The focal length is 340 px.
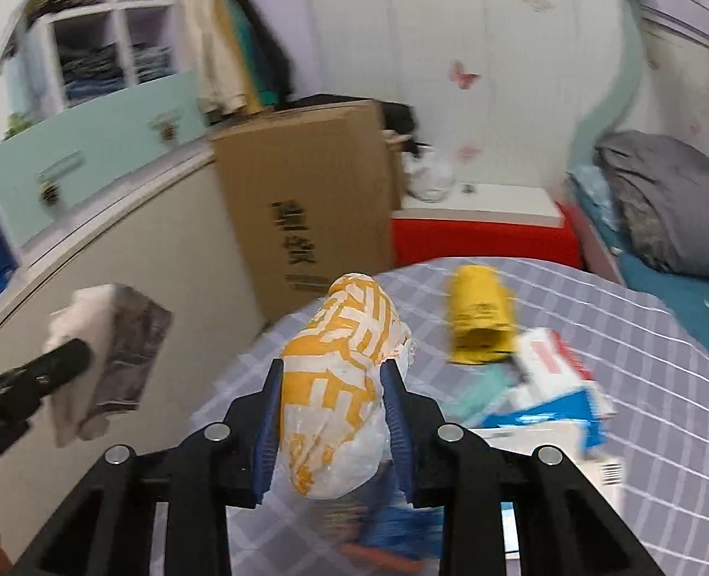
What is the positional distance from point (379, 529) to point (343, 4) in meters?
1.612

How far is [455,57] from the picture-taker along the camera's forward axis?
111.0 cm

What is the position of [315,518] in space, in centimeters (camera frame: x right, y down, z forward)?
(-2.4, 16.0, 19.4)

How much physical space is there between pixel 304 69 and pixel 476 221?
3.175 feet

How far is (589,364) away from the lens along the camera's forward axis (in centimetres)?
26.0

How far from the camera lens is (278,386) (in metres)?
0.100

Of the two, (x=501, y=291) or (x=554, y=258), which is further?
(x=554, y=258)

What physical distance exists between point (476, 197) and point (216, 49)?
44.69 inches

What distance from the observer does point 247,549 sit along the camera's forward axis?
174 mm

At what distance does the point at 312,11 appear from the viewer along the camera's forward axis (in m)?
1.098

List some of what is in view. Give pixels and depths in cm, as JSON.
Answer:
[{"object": "yellow packet", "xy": [481, 314], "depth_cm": 27.4}, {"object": "blue wrapper", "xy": [399, 539], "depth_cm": 15.4}, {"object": "paper bag", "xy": [119, 347], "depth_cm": 18.0}, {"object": "orange-and-white plastic wrapper", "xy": [338, 380], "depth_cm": 10.6}]

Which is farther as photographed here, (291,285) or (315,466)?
(291,285)

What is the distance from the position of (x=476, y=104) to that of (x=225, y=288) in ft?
4.062

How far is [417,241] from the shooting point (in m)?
1.311

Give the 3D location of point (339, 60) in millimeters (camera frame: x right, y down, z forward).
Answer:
(-49, -989, 1231)

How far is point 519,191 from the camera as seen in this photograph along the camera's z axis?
132.5cm

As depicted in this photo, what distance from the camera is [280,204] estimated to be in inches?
37.14

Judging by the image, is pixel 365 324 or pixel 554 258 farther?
pixel 554 258
